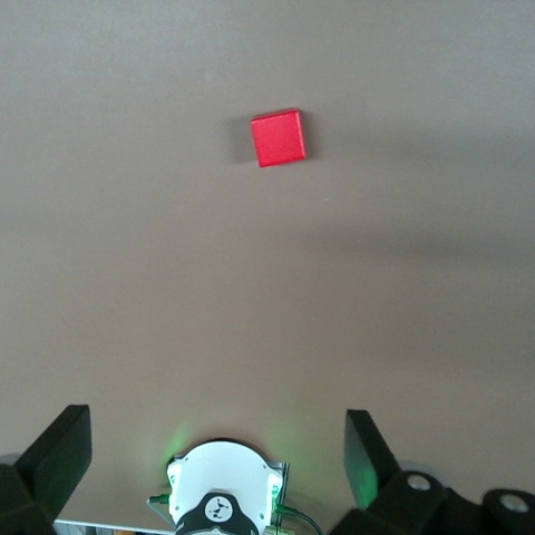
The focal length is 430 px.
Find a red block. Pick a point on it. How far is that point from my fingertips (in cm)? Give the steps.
Where the fingertips would meet: at (218, 435), depth ~ 16.4 cm
Red block: at (278, 133), depth ~ 44.1 cm
Forward = object depth - fingertip depth = 44.1 - 16.4 = 27.7 cm
Right of the fingertips ~ 4.4 cm
Down from the fingertips ~ -20.4 cm
Straight-line distance = sqrt(forward**2 + right**2 + down**2) = sqrt(27.7**2 + 4.4**2 + (-20.4)**2) = 34.7 cm
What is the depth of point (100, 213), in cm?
54.3
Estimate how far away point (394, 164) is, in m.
0.494
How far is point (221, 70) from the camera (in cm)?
46.5
